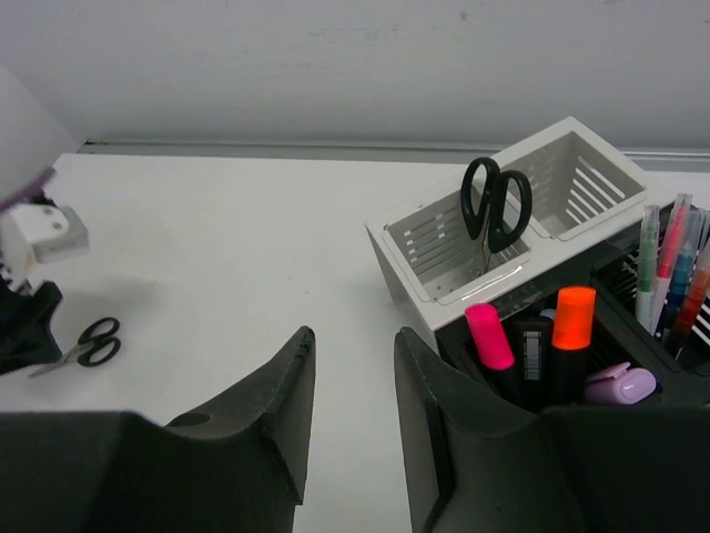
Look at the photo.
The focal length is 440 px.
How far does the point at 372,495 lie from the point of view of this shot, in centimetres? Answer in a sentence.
The point at 372,495 lies at roughly 34.6 cm from the camera.

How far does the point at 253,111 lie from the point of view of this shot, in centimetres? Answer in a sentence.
The point at 253,111 lies at roughly 65.6 cm from the camera.

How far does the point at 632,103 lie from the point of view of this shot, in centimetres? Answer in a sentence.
The point at 632,103 lies at roughly 46.9 cm from the camera.

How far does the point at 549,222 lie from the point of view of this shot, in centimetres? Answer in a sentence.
The point at 549,222 lies at roughly 41.3 cm from the camera.

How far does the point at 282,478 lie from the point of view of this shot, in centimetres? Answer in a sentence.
The point at 282,478 lies at roughly 9.3 cm from the camera.

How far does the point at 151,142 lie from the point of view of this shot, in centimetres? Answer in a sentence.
The point at 151,142 lies at roughly 74.2 cm from the camera.

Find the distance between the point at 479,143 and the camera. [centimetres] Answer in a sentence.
The z-distance from the camera to the point at 479,143 is 55.3 cm.

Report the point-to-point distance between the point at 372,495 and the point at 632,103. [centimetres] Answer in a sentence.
A straight line from the point at 372,495 to the point at 632,103 would be 47.7 cm long.

